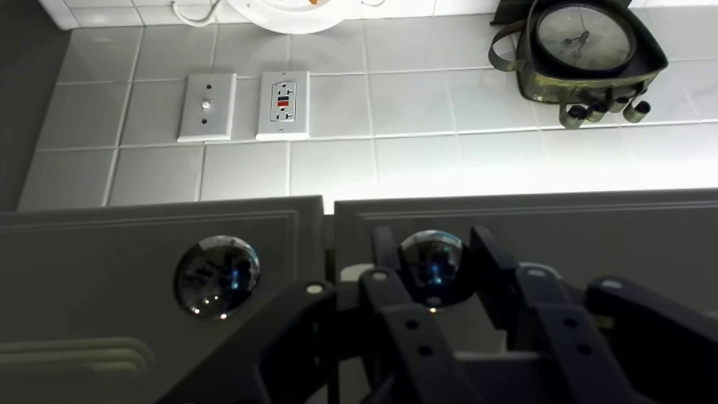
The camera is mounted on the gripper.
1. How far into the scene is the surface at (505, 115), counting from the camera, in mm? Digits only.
592
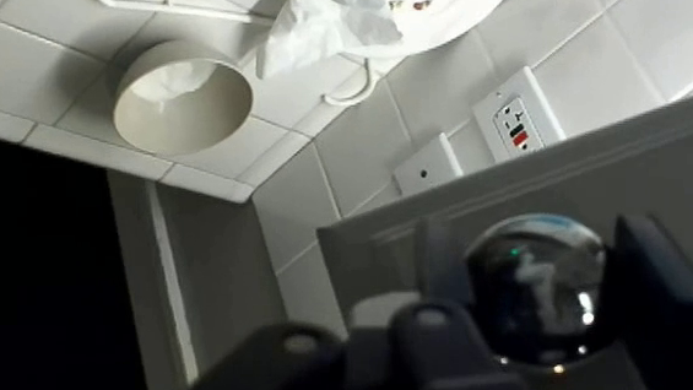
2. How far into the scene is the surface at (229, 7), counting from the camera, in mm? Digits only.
781
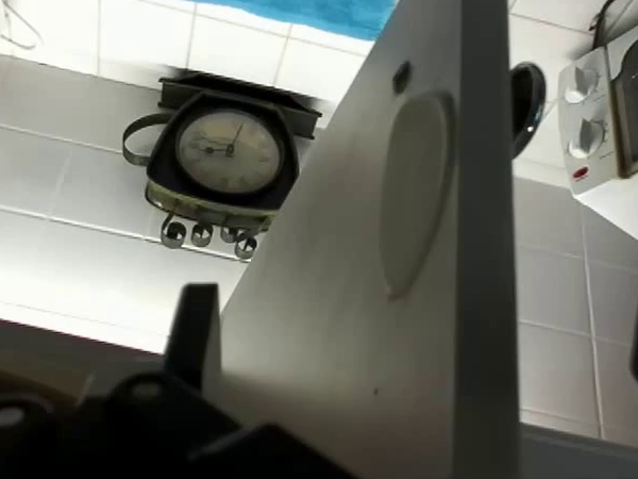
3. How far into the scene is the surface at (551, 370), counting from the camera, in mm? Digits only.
939
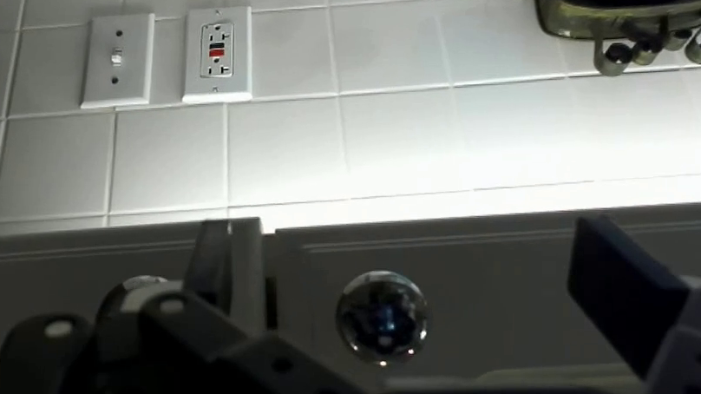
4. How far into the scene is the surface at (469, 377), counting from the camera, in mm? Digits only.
219
